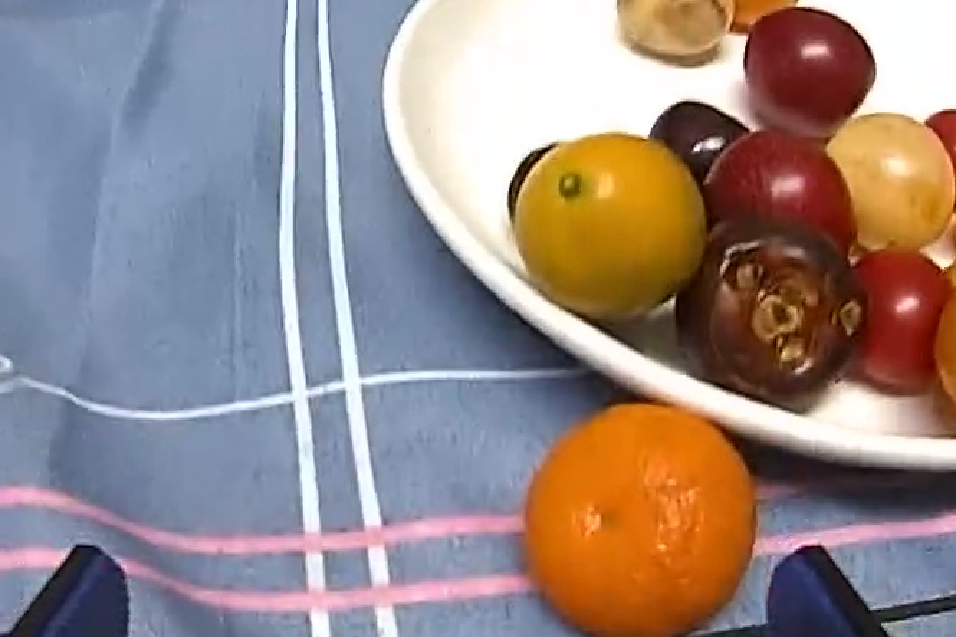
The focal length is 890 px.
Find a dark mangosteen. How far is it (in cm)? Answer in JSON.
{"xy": [766, 302], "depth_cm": 17.4}
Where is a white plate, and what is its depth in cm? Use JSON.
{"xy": [486, 72], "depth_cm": 27.1}
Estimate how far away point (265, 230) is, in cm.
24.4
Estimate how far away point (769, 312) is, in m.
0.174
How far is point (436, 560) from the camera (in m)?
0.177
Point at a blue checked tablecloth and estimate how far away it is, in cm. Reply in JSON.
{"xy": [101, 259], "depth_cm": 24.2}
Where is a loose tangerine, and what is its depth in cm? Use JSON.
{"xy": [639, 521], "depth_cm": 14.8}
